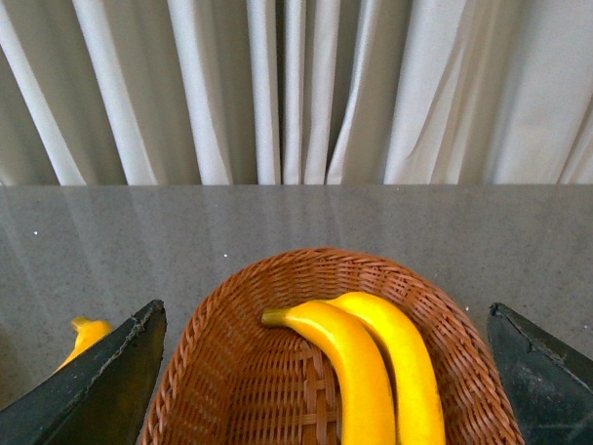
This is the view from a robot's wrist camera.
Which object has the greater depth, the spot at pixel [587, 419] or the spot at pixel [292, 147]?
the spot at pixel [292, 147]
Which object has the greater depth, the spot at pixel [360, 75] or the spot at pixel [107, 201]?
the spot at pixel [107, 201]
Estimate the camera's range to the spot at pixel [522, 211].
~59.1 cm
